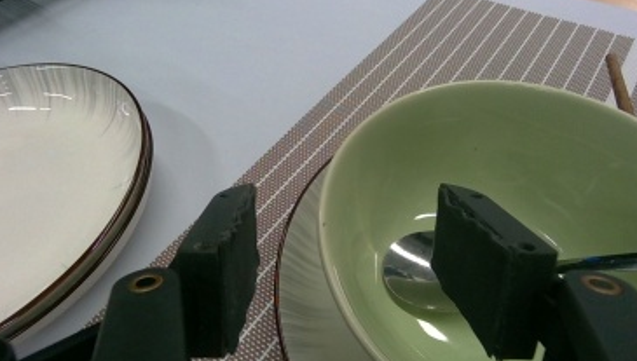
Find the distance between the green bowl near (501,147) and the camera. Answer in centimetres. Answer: 16.0
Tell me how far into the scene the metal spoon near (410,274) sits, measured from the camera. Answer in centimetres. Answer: 15.5
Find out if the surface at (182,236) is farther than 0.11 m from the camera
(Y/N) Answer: Y
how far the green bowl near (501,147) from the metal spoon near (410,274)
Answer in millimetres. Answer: 65
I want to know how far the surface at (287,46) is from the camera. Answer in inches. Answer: 11.7
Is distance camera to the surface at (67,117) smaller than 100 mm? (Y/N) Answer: N
